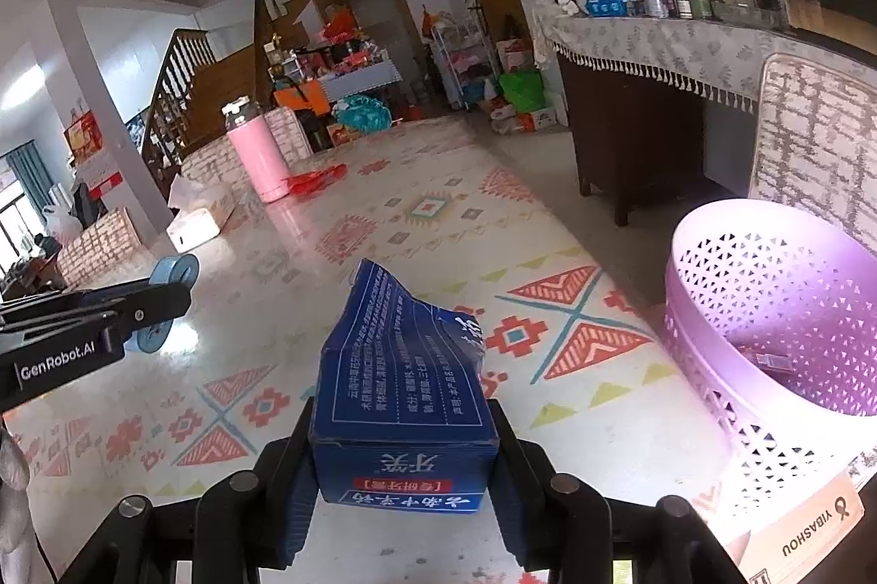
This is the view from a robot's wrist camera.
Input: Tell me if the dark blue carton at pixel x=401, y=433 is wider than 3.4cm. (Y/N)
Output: Y
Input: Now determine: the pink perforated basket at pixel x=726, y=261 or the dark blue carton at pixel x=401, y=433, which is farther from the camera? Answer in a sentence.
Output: Checking the pink perforated basket at pixel x=726, y=261 against the dark blue carton at pixel x=401, y=433, the farther from the camera turns out to be the pink perforated basket.
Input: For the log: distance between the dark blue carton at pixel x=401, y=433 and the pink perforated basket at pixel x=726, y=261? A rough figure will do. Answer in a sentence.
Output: The direct distance between the dark blue carton at pixel x=401, y=433 and the pink perforated basket at pixel x=726, y=261 works out to 0.32m.
